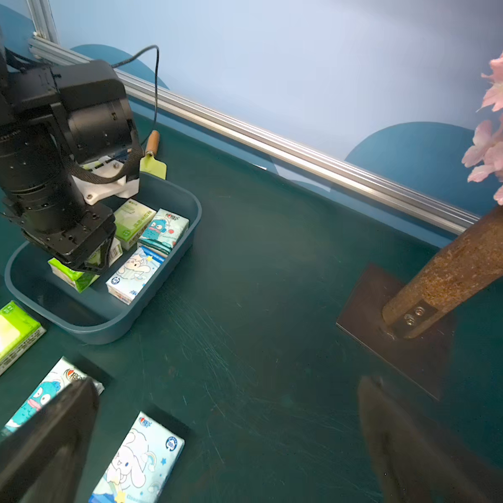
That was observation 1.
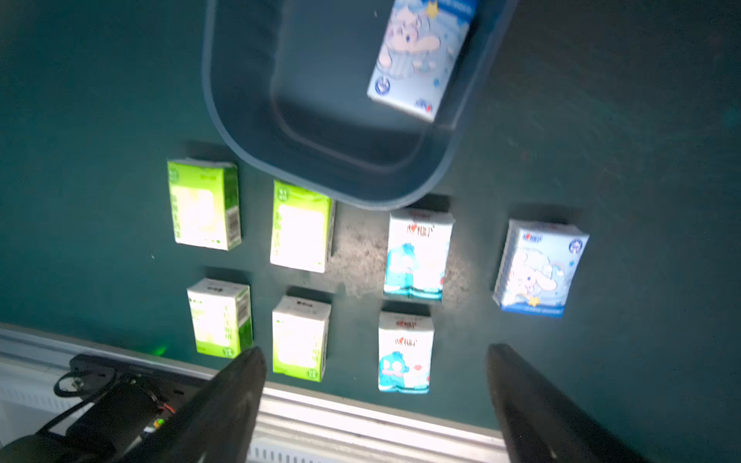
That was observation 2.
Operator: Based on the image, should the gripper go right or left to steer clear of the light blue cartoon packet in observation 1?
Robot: Right.
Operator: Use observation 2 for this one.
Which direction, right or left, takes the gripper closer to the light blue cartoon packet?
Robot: Right.
